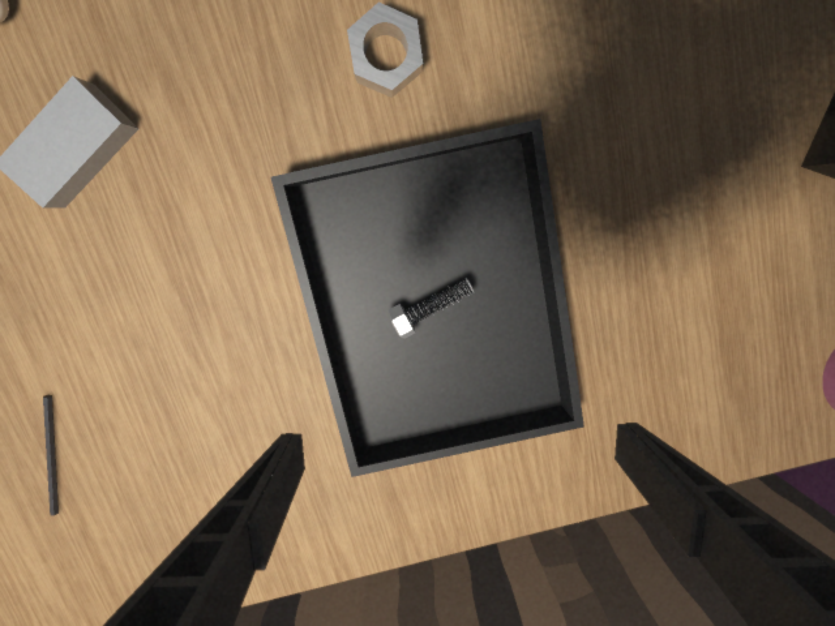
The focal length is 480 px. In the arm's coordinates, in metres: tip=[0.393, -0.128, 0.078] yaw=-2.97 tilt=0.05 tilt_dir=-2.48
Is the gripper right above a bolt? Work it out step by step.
Bolt: pixel (425, 308)
Going straight down, the gripper lands at: (425, 319)
Gap right in the image ≈ 0.000 m
Gap up in the image ≈ 0.008 m
Image right, in the arm's axes = (cos(yaw), sin(yaw)) = (cos(-2.97), sin(-2.97)) = (-0.985, -0.171)
Image up, in the arm's axes = (-sin(yaw), cos(yaw)) = (0.171, -0.985)
Move = gap right × image right + gap up × image up = 0.000 × (-0.985, -0.171) + 0.008 × (0.171, -0.985) = (0.001, -0.008) m
Goal = tip + move = (0.393, -0.128) + (0.001, -0.008) = (0.394, -0.136) m
Distance to move = √(0.001² + (-0.008)²) = 0.008 m
Lined up (within 0.02 m)? 0.008 < 0.02, so yes
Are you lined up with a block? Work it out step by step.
Block: pixel (67, 144)
Going straight down, the gripper lands at: (425, 319)
Gap right in the image ≈ -0.164 m
Gap up in the image ≈ 0.093 m
Image right, in the arm's axes = (cos(yaw), sin(yaw)) = (cos(-2.97), sin(-2.97)) = (-0.985, -0.171)
Image up, in the arm's axes = (-sin(yaw), cos(yaw)) = (0.171, -0.985)
Move = gap right × image right + gap up × image up = -0.164 × (-0.985, -0.171) + 0.093 × (0.171, -0.985) = (0.177, -0.064) m
Goal = tip + move = (0.393, -0.128) + (0.177, -0.064) = (0.570, -0.192) m
Distance to move = √(0.177² + (-0.064)²) = 0.188 m
Lined up (within 0.02 m)? 0.188 ≥ 0.02, so no
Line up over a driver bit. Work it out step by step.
Driver bit: pixel (51, 454)
Going straight down, the gripper lands at: (425, 319)
Gap right in the image ≈ -0.211 m
Gap up in the image ≈ -0.070 m
Image right, in the arm's axes = (cos(yaw), sin(yaw)) = (cos(-2.97), sin(-2.97)) = (-0.985, -0.171)
Image up, in the arm's axes = (-sin(yaw), cos(yaw)) = (0.171, -0.985)
Move = gap right × image right + gap up × image up = -0.211 × (-0.985, -0.171) + (-0.070) × (0.171, -0.985) = (0.196, 0.105) m
Goal = tip + move = (0.393, -0.128) + (0.196, 0.105) = (0.589, -0.023) m
Distance to move = √(0.196² + 0.105²) = 0.222 m
Lined up to begin with (within 0.02 m)? 0.222 ≥ 0.02, so no
